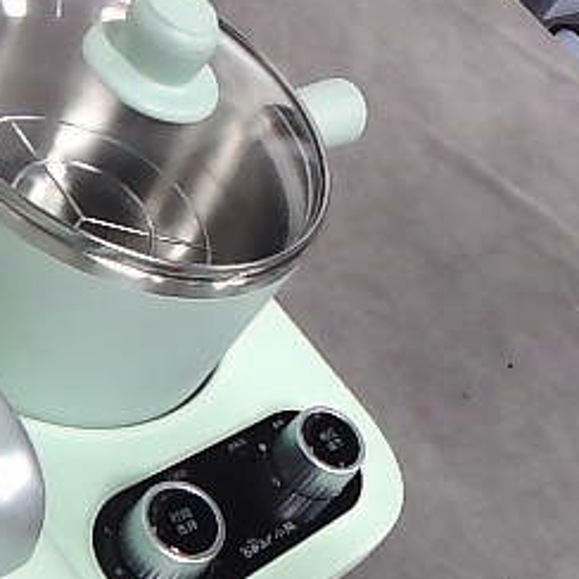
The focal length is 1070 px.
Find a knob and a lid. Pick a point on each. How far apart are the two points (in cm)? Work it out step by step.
Knob: at (176, 527), depth: about 36.9 cm
Lid: at (91, 103), depth: about 38.0 cm
Difference across the image: about 15.2 cm
Depth difference = 38.0 - 36.9 = 1.1 cm
Straight-line distance = sqrt(difference across the image^2 + depth difference^2) = sqrt(15.2^2 + 1.1^2) = 15.2 cm
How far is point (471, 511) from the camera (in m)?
0.55
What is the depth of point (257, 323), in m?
0.48
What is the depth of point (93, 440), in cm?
40.0
